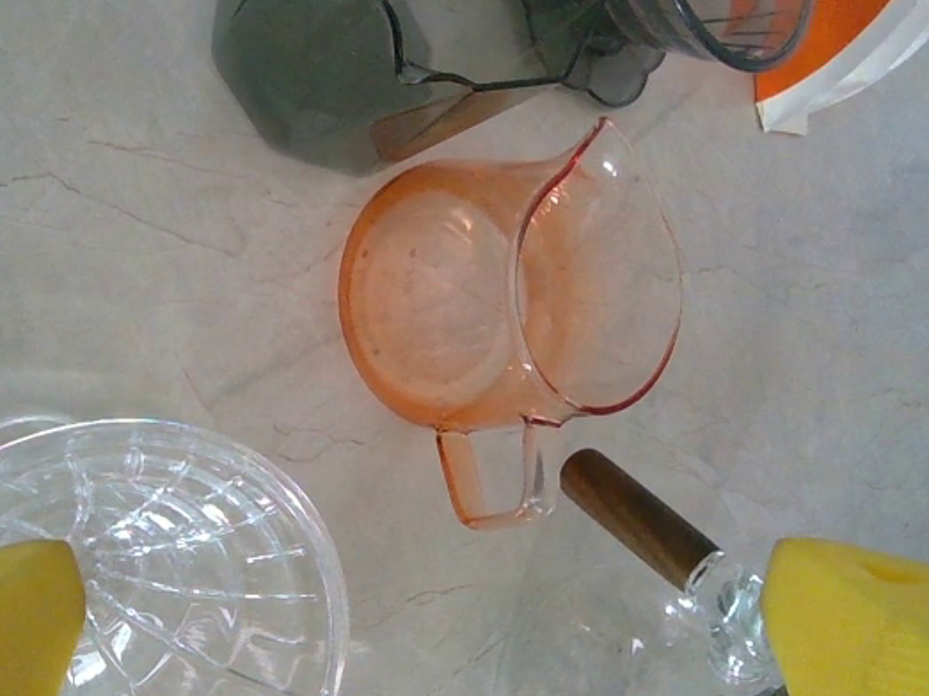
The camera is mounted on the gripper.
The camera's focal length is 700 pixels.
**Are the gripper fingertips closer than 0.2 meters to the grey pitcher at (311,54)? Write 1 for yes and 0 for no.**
1

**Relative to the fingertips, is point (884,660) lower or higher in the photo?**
lower

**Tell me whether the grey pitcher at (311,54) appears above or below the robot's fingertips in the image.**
above

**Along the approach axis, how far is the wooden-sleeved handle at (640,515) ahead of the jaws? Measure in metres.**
about 0.123 meters

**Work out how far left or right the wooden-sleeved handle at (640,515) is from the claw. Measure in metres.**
right 0.080 meters

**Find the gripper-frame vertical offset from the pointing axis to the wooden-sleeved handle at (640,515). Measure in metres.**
down 0.102 meters

